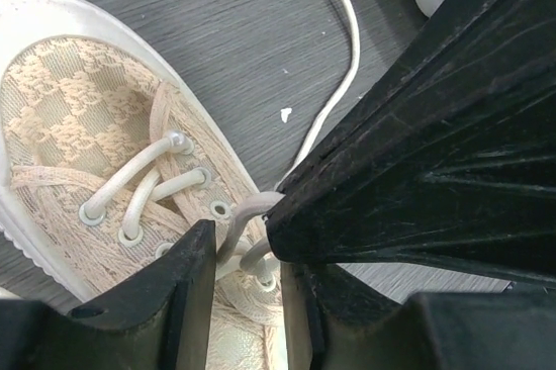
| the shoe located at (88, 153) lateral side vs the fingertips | Left. |
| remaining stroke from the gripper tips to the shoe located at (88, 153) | 3.5 centimeters. |
